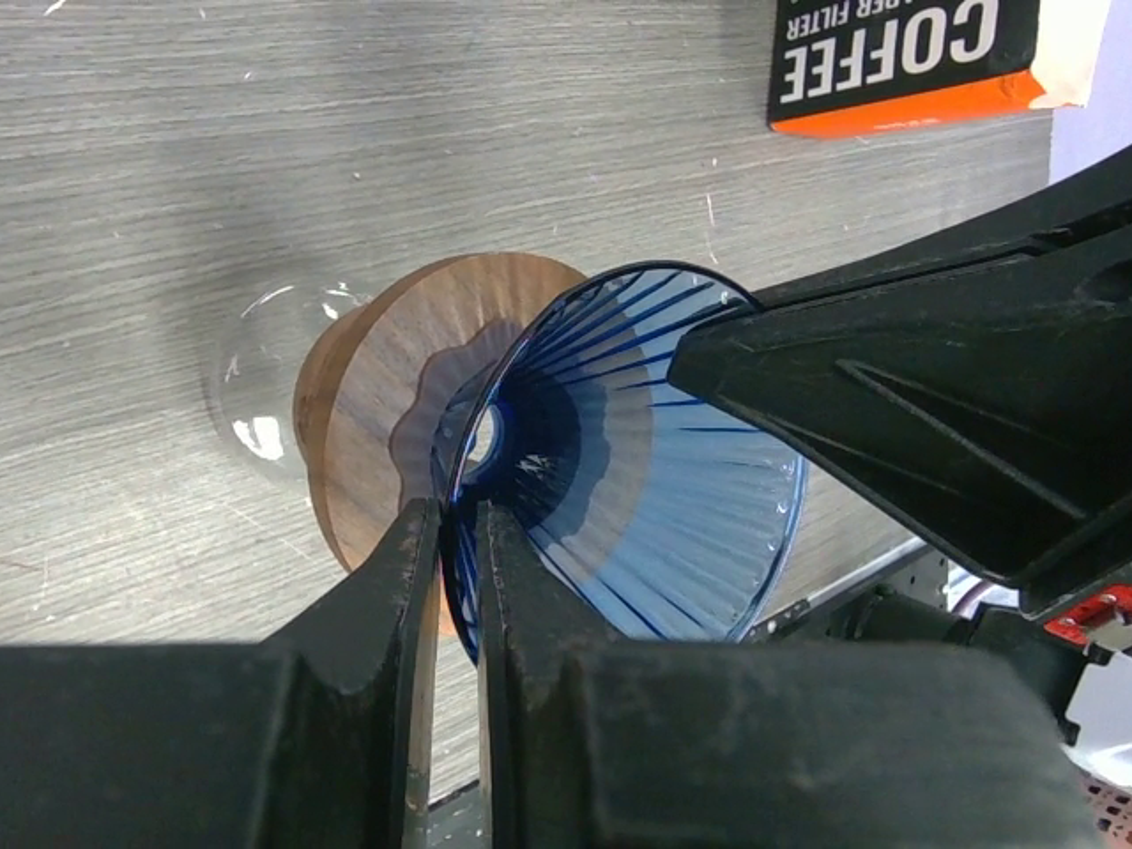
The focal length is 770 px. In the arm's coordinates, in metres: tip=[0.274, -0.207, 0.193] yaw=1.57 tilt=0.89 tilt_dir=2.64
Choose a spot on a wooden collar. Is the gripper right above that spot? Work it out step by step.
Wooden collar: pixel (395, 372)
Going straight down, the gripper lands at: (376, 490)
Gap right in the image ≈ 0.004 m
Gap up in the image ≈ 0.027 m
Image right, in the arm's axes = (cos(yaw), sin(yaw)) = (cos(1.57), sin(1.57)) = (0.001, 1.000)
Image up, in the arm's axes = (-sin(yaw), cos(yaw)) = (-1.000, 0.001)
Move = gap right * image right + gap up * image up = 0.004 * (0.001, 1.000) + 0.027 * (-1.000, 0.001) = (-0.027, 0.004) m
Goal = tip + move = (0.274, -0.207) + (-0.027, 0.004) = (0.247, -0.203) m
Length of the move = sqrt((-0.027)^2 + 0.004^2) = 0.027 m
Lined up (within 0.02 m)? 0.027 >= 0.02, so no
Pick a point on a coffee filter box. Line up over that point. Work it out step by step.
Coffee filter box: pixel (917, 53)
Going straight down, the gripper lands at: (376, 490)
Gap right in the image ≈ 0.302 m
Gap up in the image ≈ 0.167 m
Image right, in the arm's axes = (cos(yaw), sin(yaw)) = (cos(1.57), sin(1.57)) = (0.001, 1.000)
Image up, in the arm's axes = (-sin(yaw), cos(yaw)) = (-1.000, 0.001)
Move = gap right * image right + gap up * image up = 0.302 * (0.001, 1.000) + 0.167 * (-1.000, 0.001) = (-0.167, 0.302) m
Goal = tip + move = (0.274, -0.207) + (-0.167, 0.302) = (0.107, 0.095) m
Length of the move = sqrt((-0.167)^2 + 0.302^2) = 0.345 m
Already lined up (within 0.02 m)? 0.345 >= 0.02, so no
